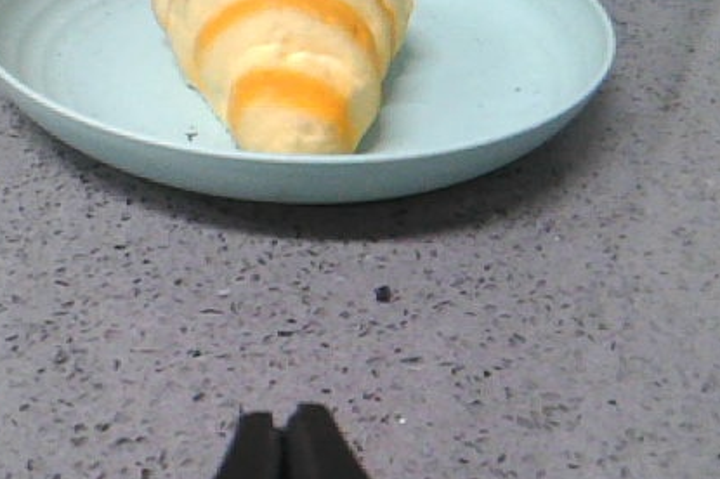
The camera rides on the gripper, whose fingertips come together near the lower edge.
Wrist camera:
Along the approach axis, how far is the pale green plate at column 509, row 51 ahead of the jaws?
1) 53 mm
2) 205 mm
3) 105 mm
2

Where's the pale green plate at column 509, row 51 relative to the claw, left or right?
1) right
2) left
1

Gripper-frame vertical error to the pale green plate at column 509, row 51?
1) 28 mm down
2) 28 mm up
2

